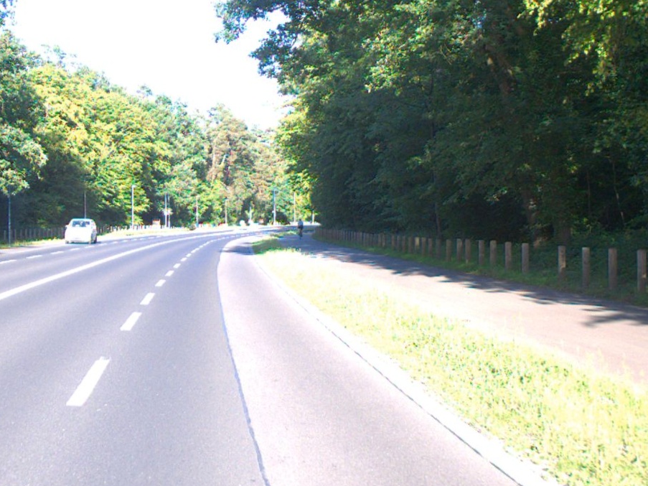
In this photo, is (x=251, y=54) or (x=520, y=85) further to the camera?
(x=251, y=54)

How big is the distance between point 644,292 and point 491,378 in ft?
37.9

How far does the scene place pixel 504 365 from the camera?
11.9 meters

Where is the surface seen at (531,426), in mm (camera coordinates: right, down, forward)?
(1539, 1305, 8908)

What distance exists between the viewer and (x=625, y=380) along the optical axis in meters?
10.5

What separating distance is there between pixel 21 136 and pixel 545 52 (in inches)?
1535

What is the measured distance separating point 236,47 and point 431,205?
19554mm

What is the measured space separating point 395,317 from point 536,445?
31.0ft

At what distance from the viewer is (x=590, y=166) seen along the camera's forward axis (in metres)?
37.3

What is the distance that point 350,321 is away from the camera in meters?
17.6

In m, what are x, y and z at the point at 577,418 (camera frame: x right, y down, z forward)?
(1.86, 1.24, 8.86)

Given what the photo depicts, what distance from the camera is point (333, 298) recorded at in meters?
22.6

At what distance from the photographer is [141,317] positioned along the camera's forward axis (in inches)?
696

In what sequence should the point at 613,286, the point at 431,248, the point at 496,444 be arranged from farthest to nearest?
the point at 431,248
the point at 613,286
the point at 496,444

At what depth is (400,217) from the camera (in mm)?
57046

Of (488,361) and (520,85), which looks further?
(520,85)

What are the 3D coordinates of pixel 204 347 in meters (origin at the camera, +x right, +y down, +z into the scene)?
(-1.41, 1.19, 13.74)

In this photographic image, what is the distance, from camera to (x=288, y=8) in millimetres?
39608

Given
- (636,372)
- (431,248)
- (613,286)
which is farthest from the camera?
(431,248)

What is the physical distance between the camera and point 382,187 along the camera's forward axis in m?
65.9

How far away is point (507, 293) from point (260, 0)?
15.4 m

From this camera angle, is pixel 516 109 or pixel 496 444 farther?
pixel 516 109

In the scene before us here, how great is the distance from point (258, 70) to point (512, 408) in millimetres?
30654
